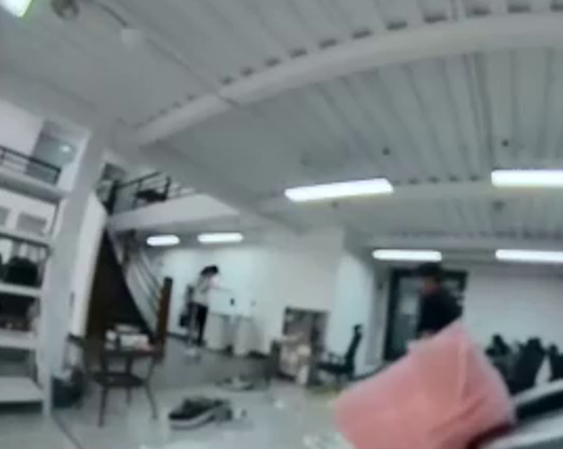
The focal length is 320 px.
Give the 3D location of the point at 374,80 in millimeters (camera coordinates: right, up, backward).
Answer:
(632, 1087, -2262)

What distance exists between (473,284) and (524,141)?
123.34 inches

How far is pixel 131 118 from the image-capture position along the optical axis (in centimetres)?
340.5

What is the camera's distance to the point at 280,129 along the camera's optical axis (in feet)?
10.258

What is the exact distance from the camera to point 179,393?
3.464m

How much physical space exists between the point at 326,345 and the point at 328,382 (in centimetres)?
57.5

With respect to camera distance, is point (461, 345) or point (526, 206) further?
point (526, 206)

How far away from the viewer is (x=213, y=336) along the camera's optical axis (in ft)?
16.802

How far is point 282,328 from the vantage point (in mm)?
5060

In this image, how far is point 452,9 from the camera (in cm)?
154.2

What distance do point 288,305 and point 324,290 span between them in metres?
0.695

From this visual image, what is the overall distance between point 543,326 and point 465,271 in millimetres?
1635

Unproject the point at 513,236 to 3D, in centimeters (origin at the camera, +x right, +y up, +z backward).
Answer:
(335.5, -2.8, -386.3)

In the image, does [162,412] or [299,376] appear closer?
[162,412]

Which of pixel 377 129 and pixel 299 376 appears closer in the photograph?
pixel 377 129

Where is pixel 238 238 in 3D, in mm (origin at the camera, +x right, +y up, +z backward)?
(-766, -233, -5839)

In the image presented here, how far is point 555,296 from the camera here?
3.732 metres

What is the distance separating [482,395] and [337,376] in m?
4.637

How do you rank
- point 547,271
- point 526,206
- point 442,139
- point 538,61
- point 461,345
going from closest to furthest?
point 461,345 < point 538,61 < point 442,139 < point 526,206 < point 547,271

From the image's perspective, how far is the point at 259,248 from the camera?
5678 mm

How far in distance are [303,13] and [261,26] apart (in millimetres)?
304

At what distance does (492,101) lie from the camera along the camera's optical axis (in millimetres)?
2021

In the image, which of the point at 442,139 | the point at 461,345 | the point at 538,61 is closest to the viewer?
the point at 461,345
